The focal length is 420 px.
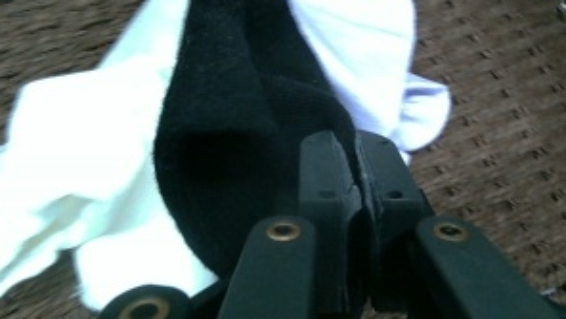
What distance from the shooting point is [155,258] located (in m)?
0.155

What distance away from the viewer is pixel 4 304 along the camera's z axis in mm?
172

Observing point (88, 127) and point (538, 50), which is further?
point (538, 50)

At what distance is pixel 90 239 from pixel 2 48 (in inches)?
4.11

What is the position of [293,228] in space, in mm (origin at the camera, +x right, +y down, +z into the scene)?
(2, 12, 74)

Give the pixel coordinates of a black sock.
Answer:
(224, 102)

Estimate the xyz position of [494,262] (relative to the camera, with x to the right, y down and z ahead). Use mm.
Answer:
(33, 16, 63)

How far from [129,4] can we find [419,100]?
0.496 feet

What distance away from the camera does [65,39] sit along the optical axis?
196 millimetres

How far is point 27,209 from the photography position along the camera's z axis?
0.466 feet

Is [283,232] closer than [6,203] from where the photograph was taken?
Yes

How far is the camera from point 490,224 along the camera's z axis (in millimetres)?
201

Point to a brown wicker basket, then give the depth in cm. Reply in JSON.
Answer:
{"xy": [530, 102], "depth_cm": 21.7}

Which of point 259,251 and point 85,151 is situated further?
point 85,151

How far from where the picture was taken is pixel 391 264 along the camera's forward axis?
0.081m

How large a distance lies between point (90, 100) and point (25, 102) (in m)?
0.022

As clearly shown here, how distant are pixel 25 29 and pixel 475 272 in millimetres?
214

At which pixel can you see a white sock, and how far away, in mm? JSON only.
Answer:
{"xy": [62, 153], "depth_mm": 143}

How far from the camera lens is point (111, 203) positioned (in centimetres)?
14.4

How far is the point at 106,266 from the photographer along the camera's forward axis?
15.6cm
